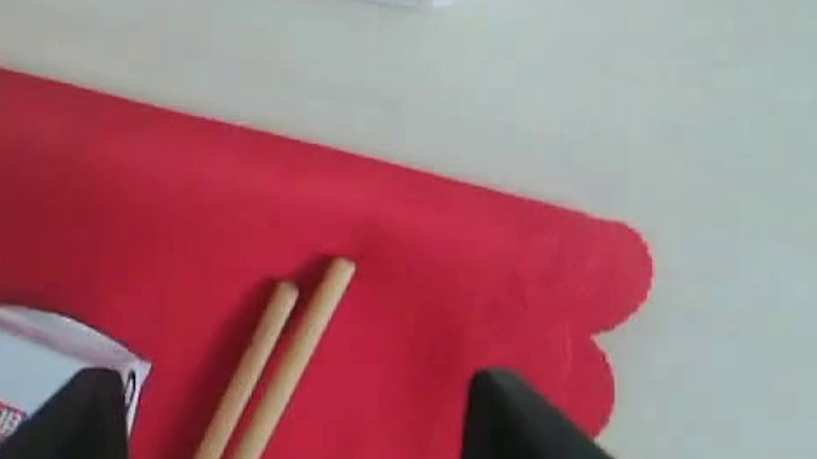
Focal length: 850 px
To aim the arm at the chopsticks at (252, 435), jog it 11mm left and 72mm down.
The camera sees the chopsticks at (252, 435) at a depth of 236mm.
